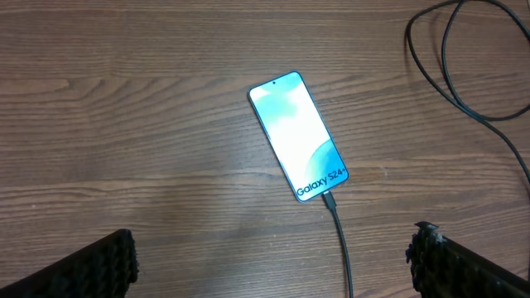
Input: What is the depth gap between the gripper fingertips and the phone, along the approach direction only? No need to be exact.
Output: In the pointing direction, the distance still to close between the jaws and the phone is 25cm.
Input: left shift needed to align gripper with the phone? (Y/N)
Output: N
